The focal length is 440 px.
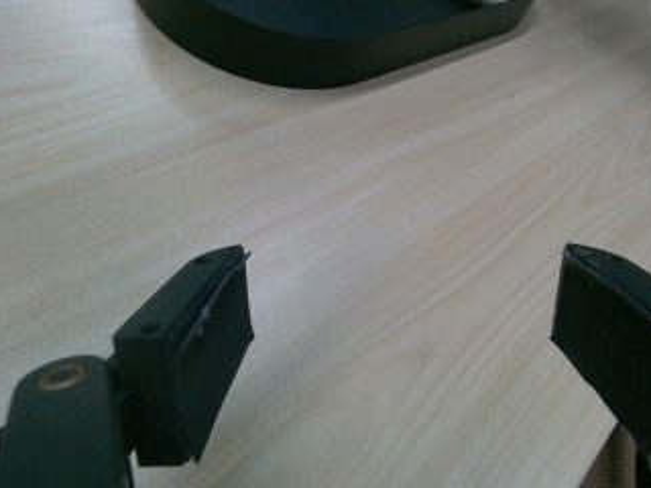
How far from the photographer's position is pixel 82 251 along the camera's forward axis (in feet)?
0.500

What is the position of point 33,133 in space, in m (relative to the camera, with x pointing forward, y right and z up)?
(0.170, -0.107, 0.041)

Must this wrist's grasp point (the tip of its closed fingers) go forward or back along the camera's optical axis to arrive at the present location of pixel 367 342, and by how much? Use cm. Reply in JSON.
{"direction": "forward", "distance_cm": 4.8}

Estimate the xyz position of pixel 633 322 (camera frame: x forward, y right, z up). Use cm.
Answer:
(7.3, 5.4, -1.4)

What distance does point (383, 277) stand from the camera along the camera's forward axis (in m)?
0.175

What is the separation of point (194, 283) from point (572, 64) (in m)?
0.333

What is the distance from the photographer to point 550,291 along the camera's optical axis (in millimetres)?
193

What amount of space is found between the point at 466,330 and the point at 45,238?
15.4 centimetres

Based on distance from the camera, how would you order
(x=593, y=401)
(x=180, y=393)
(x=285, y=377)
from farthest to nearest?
1. (x=593, y=401)
2. (x=285, y=377)
3. (x=180, y=393)

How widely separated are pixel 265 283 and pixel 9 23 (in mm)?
155

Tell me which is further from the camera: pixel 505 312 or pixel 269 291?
pixel 505 312

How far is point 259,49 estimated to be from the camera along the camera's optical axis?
198mm

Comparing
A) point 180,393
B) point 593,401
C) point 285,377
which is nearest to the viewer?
point 180,393

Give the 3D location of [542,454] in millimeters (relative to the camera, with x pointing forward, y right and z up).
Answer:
(154, 79, -77)

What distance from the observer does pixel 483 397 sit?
16.0 cm

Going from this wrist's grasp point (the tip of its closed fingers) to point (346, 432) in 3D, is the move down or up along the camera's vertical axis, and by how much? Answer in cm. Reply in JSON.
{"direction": "down", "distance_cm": 5.4}

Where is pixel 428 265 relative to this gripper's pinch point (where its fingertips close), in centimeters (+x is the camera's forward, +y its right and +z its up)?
(7.2, 2.5, -0.1)

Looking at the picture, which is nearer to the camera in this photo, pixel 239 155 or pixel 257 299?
pixel 257 299

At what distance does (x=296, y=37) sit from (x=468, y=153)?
103 mm

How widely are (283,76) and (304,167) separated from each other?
50 mm

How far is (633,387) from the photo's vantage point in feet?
0.243

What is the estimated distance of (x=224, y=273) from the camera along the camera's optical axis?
0.088m

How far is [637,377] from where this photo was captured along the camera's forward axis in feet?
0.239

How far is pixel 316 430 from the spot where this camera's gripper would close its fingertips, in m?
0.063

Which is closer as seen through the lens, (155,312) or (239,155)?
(155,312)

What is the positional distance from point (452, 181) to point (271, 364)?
0.410 feet

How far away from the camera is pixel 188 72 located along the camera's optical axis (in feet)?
0.671
